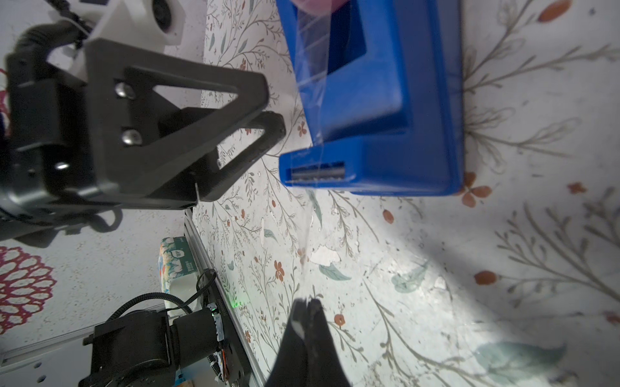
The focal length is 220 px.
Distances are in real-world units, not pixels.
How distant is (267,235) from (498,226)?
19.7cm

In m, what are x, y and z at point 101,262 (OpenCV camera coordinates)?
(-0.477, 0.157, 0.501)

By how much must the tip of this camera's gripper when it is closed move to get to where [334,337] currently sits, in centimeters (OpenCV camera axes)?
(2.0, 5.5, 7.0)

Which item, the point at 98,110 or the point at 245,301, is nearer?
the point at 98,110

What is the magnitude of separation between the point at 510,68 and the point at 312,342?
12.2 cm

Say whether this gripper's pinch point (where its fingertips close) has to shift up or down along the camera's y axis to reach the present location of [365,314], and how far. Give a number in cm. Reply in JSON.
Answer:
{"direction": "down", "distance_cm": 2.6}

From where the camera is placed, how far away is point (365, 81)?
0.259 ft

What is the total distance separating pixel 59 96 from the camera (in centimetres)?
8.6

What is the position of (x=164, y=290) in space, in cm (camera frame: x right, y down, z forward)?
(-28.2, 18.4, 42.6)

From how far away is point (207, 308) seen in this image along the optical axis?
1.129 feet

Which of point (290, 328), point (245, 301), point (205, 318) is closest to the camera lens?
point (290, 328)

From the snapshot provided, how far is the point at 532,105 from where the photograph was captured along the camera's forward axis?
82mm

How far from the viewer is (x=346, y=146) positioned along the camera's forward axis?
6.5 centimetres

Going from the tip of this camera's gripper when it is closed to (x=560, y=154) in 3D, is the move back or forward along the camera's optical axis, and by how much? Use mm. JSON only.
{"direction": "back", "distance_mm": 18}

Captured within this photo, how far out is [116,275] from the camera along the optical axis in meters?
0.527

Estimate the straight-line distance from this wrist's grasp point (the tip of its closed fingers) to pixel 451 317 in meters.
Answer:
0.070

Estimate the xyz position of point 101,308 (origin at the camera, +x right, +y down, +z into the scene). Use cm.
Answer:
(-50.5, 27.2, 52.9)

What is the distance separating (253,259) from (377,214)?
0.185 m

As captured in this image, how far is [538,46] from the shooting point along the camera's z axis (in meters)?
0.080

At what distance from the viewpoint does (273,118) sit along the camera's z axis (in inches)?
5.63

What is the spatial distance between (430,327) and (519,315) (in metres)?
0.039

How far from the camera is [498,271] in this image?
0.297ft

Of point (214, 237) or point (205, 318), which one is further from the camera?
point (214, 237)

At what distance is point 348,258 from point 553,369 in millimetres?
97

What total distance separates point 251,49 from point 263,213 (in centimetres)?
18.3

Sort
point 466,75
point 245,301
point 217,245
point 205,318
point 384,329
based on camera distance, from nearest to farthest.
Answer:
point 466,75, point 384,329, point 245,301, point 205,318, point 217,245

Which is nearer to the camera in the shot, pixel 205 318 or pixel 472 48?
pixel 472 48
